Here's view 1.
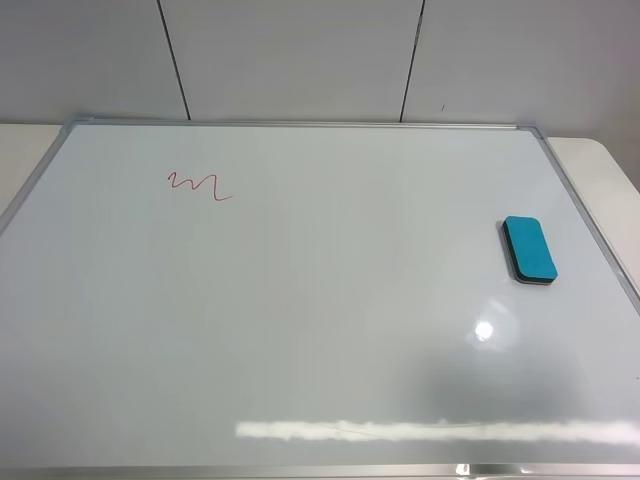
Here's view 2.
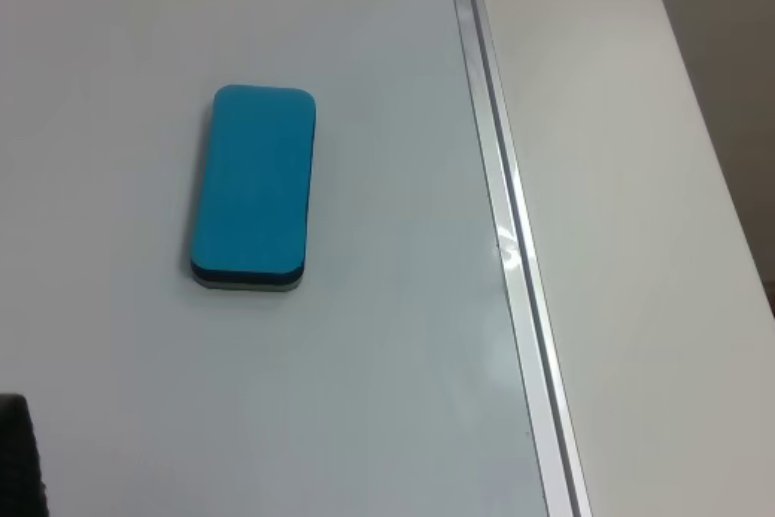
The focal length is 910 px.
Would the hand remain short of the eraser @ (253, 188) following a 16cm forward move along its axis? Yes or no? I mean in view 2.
yes
